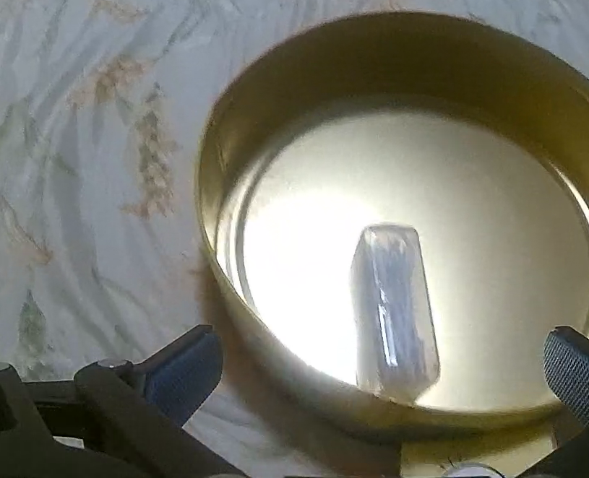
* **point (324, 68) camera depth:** 14 inches
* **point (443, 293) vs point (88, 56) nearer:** point (443, 293)
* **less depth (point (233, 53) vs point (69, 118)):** point (69, 118)
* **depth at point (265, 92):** 13 inches
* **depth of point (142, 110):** 15 inches
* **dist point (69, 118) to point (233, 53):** 6 inches
